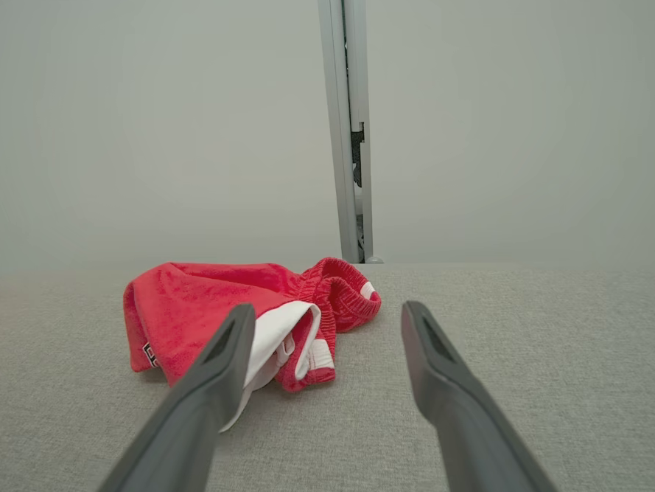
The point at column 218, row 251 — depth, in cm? approximately 77.2 cm
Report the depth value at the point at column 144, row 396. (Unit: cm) approximately 25.8 cm
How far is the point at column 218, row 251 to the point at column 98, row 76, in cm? approximately 39.0 cm
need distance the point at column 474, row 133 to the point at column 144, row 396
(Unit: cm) approximately 60.0 cm
